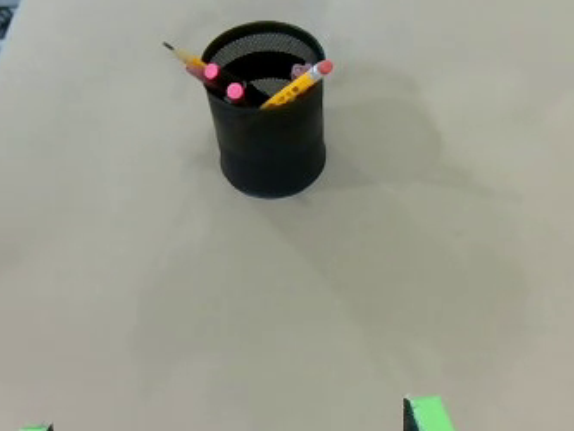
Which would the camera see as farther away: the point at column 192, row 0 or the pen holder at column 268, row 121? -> point at column 192, row 0
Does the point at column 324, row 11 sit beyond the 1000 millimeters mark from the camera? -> No
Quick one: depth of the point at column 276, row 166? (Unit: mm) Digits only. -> 438
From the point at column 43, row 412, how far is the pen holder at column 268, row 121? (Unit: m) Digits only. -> 0.246
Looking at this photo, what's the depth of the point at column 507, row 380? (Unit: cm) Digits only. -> 38.5
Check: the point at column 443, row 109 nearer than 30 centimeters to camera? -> No
